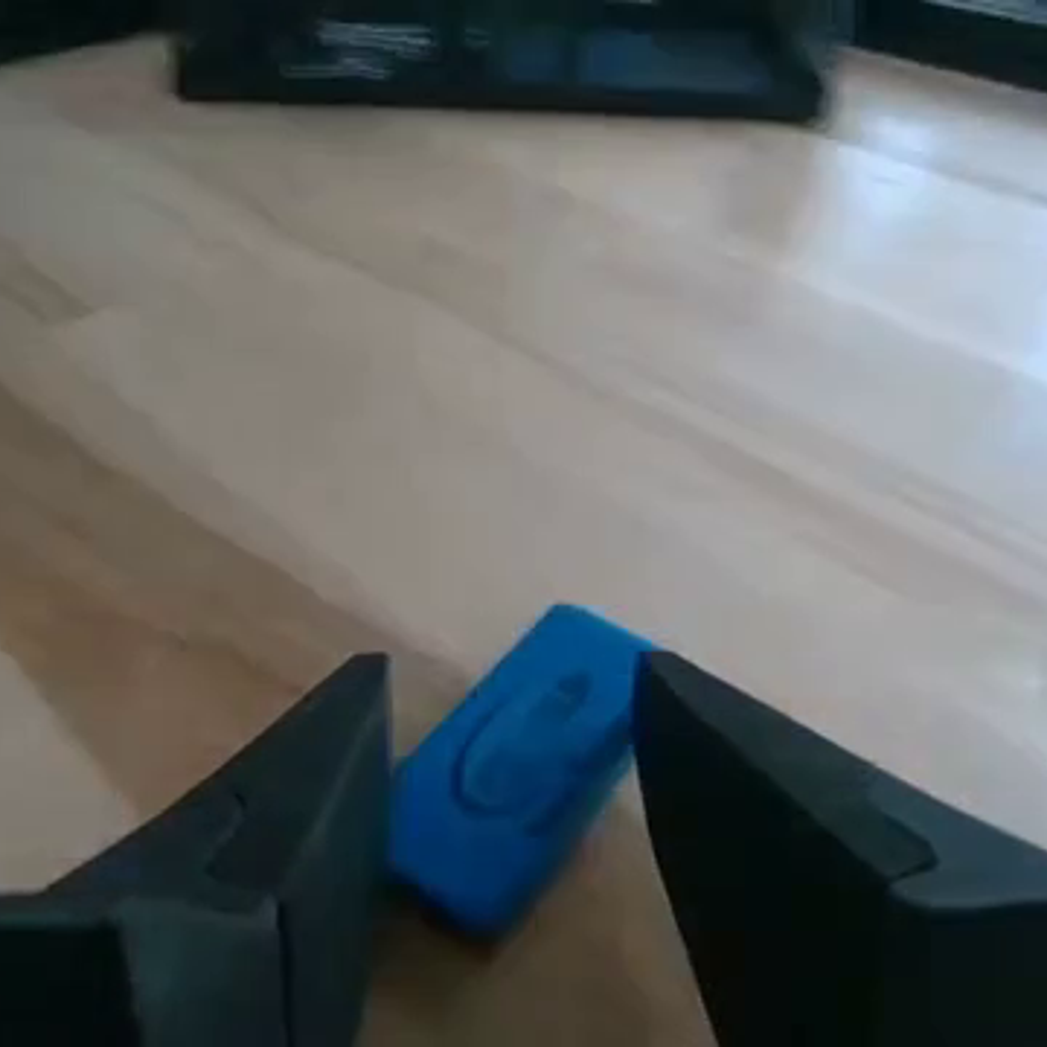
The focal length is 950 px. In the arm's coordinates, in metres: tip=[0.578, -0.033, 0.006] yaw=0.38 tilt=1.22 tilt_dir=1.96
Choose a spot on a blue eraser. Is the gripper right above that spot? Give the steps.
Blue eraser: at (513, 763)
Going straight down, the gripper lands at: (529, 698)
Error right in the picture ≈ -0.002 m
Error up in the picture ≈ -0.009 m
Picture right, in the arm's axes = (cos(yaw), sin(yaw)) = (cos(0.38), sin(0.38)) = (0.929, 0.371)
Picture up, in the arm's axes = (-sin(yaw), cos(yaw)) = (-0.371, 0.929)
Move = error right × picture right + error up × picture up = -0.002 × (0.929, 0.371) + (-0.009) × (-0.371, 0.929) = (0.001, -0.009) m
New position = tip + move = (0.578, -0.033) + (0.001, -0.009) = (0.579, -0.042) m
Length of the move = √(0.001² + (-0.009)²) = 0.009 m
Lined up (within 0.02 m)? 0.009 < 0.02, so yes
